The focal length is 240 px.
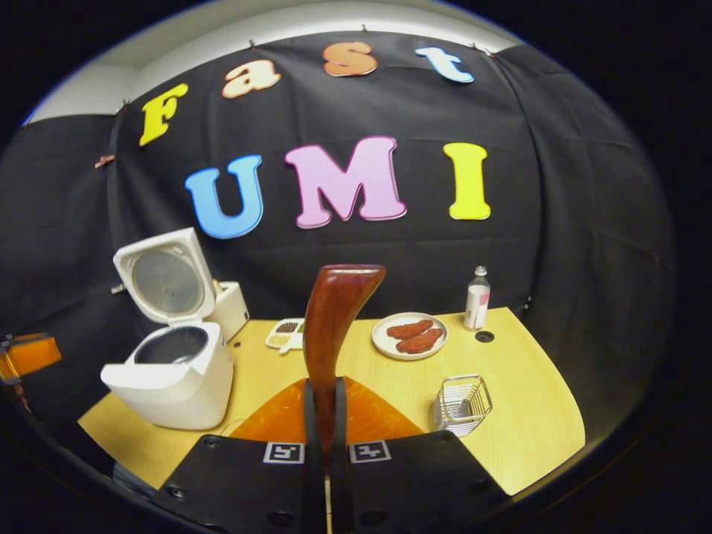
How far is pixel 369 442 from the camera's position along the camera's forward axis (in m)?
0.062

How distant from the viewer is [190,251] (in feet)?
1.229

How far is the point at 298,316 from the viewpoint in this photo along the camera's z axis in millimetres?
856

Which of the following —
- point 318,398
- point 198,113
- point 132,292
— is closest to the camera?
point 318,398

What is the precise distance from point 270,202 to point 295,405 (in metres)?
0.745

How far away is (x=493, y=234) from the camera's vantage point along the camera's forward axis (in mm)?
750

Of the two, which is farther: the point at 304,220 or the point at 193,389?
the point at 304,220

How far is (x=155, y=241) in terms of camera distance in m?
0.347

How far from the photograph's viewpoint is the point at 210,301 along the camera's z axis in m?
0.447

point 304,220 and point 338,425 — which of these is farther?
point 304,220

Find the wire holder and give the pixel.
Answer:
(460, 402)

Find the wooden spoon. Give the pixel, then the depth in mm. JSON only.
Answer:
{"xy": [334, 327], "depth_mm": 101}

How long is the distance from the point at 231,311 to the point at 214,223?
0.368m

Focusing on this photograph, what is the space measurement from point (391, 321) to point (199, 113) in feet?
3.691

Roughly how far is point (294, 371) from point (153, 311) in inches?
15.62

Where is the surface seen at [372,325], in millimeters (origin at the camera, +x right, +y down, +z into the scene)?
(52, 194, 682)

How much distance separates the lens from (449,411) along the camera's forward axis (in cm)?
32.3

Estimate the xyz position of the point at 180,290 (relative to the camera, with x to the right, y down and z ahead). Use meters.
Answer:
(-0.390, 0.058, 0.423)

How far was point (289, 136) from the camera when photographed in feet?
2.118
